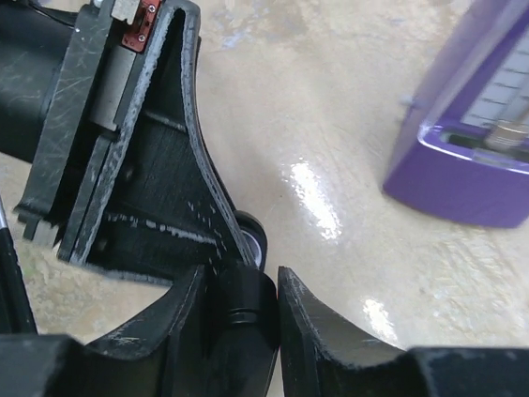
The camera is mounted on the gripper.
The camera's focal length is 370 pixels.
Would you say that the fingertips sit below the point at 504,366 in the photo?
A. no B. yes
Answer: A. no
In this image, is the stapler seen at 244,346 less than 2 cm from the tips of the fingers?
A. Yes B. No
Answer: B. No
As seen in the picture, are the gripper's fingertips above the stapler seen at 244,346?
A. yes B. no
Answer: A. yes
